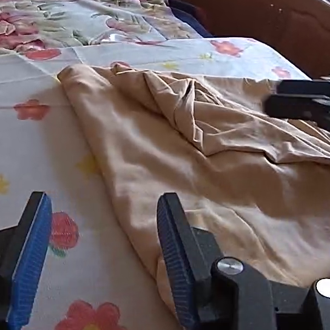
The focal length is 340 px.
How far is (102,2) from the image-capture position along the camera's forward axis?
121.0cm

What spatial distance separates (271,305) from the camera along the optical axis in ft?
0.228

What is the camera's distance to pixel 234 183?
11.01 inches

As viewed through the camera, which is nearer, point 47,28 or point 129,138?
point 129,138

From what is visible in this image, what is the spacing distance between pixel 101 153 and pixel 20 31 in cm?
85.5

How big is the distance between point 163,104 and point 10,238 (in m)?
0.246

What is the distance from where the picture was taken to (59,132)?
29.2cm

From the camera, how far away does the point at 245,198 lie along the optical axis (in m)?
0.274

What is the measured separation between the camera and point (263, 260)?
9.05 inches

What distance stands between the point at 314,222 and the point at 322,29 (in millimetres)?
1286

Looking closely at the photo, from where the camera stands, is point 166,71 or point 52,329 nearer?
point 52,329

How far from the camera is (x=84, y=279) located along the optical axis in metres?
0.207

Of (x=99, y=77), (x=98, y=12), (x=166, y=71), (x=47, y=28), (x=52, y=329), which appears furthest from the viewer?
(x=98, y=12)

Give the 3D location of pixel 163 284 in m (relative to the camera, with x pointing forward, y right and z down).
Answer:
(0.215, 0.001, 0.079)

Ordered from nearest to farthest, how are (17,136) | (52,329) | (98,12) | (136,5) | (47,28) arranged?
(52,329) → (17,136) → (47,28) → (98,12) → (136,5)

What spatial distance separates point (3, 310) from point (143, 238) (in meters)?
0.171

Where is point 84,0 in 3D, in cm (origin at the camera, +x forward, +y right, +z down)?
(118.1, -30.1, -63.7)

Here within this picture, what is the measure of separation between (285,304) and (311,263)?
0.620ft

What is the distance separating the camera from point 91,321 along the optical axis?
188 mm

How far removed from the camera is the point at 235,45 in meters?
0.522

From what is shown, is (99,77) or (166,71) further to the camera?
(166,71)

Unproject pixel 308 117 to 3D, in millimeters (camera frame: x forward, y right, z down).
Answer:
(221, 101, -30)

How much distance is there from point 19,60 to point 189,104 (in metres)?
0.207
